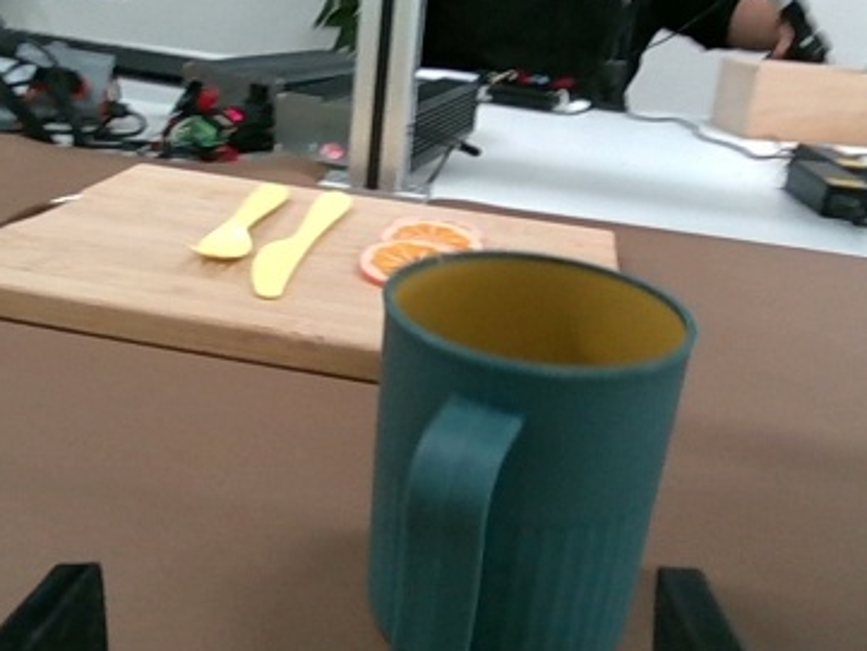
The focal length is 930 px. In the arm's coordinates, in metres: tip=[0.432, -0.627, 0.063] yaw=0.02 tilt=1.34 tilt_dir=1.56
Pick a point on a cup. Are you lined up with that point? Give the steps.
Cup: pixel (536, 474)
Going straight down, the gripper lands: below the image
Error right in the image ≈ 0.033 m
Error up in the image ≈ 0.049 m
Image right, in the arm's axes = (cos(yaw), sin(yaw)) = (cos(0.02), sin(0.02)) = (1.000, 0.020)
Image up, in the arm's axes = (-sin(yaw), cos(yaw)) = (-0.020, 1.000)
Move = error right × image right + error up × image up = 0.033 × (1.000, 0.020) + 0.049 × (-0.020, 1.000) = (0.032, 0.050) m
Target = tip + move = (0.432, -0.627) + (0.032, 0.050) = (0.464, -0.577) m
Distance to move = √(0.032² + 0.050²) = 0.059 m
Lined up (within 0.02 m)? 0.059 ≥ 0.02, so no
